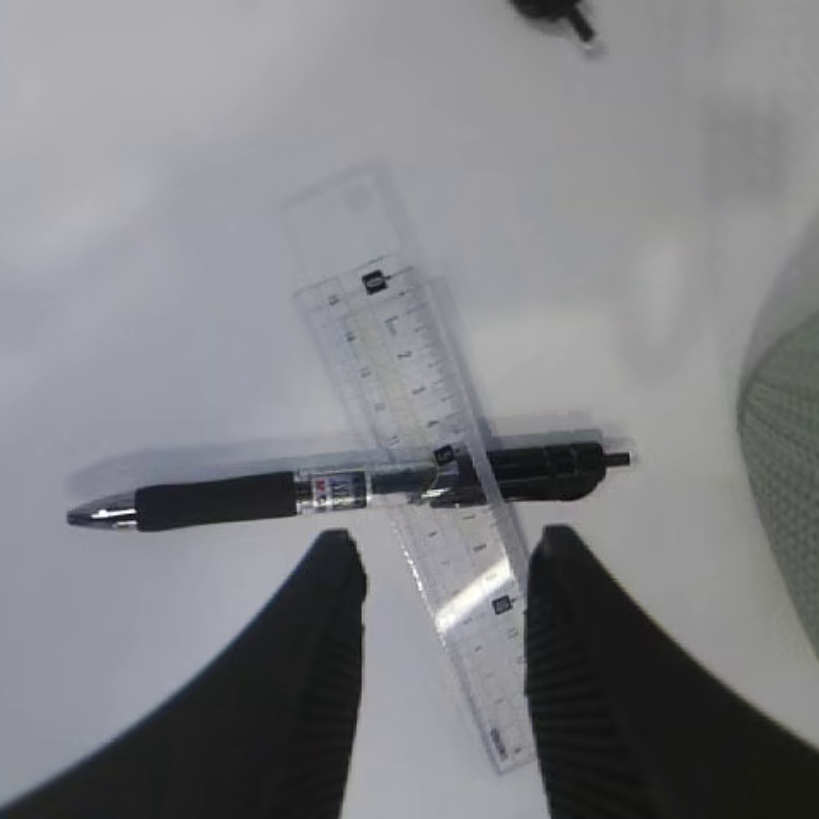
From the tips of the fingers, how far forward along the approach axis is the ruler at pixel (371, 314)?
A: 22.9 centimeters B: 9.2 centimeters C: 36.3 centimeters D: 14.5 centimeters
B: 9.2 centimeters
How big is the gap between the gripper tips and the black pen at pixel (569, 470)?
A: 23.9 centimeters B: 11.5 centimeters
B: 11.5 centimeters
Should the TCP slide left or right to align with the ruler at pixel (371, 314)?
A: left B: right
A: left
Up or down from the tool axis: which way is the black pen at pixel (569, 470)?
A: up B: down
B: down
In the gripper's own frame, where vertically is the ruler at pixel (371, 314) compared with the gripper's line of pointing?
0.3 centimeters up
